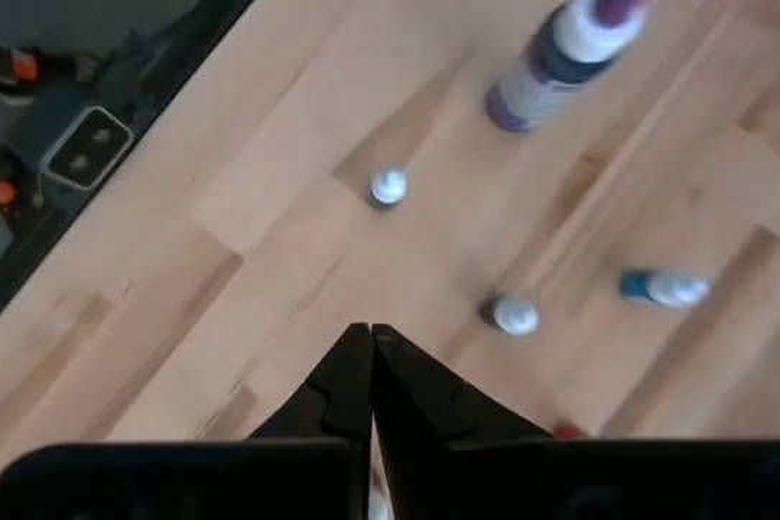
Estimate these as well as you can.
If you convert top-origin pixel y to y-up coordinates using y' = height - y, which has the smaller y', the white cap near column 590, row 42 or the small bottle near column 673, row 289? The small bottle.
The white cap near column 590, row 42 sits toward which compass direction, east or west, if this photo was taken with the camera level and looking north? East.
